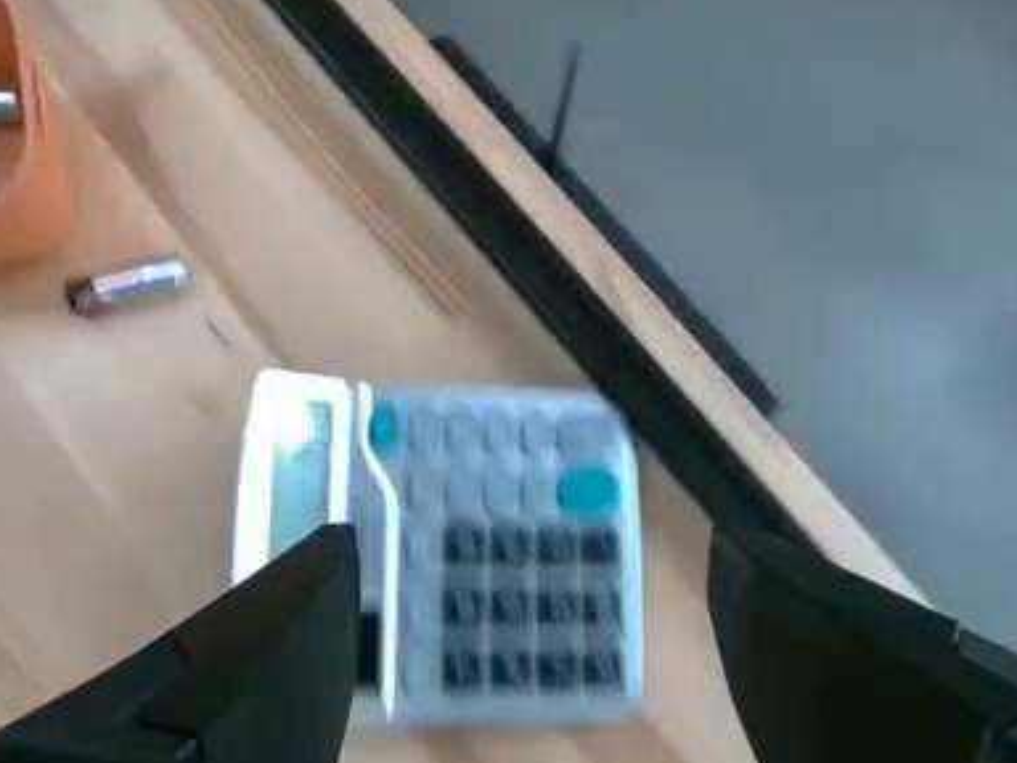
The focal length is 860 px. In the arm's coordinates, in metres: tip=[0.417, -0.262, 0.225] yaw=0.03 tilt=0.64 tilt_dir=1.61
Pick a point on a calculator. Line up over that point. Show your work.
Calculator: pixel (478, 478)
Spot straight below the gripper: (499, 624)
Offset right in the image ≈ -0.007 m
Offset up in the image ≈ 0.053 m
Image right, in the arm's axes = (cos(yaw), sin(yaw)) = (cos(0.03), sin(0.03)) = (1.000, 0.030)
Image up, in the arm's axes = (-sin(yaw), cos(yaw)) = (-0.030, 1.000)
Move = offset right × image right + offset up × image up = -0.007 × (1.000, 0.030) + 0.053 × (-0.030, 1.000) = (-0.009, 0.053) m
New position = tip + move = (0.417, -0.262) + (-0.009, 0.053) = (0.408, -0.209) m
Length of the move = √((-0.009)² + 0.053²) = 0.054 m
Lined up before the move (within 0.02 m)? 0.054 ≥ 0.02, so no
